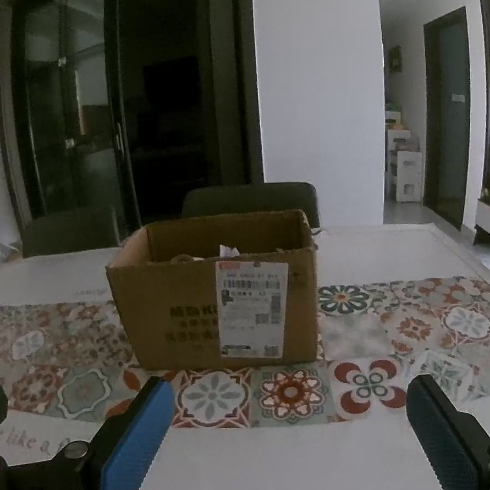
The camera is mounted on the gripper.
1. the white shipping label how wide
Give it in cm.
The white shipping label: about 7.4 centimetres.
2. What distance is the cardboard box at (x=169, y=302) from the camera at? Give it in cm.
Roughly 36.0 centimetres.
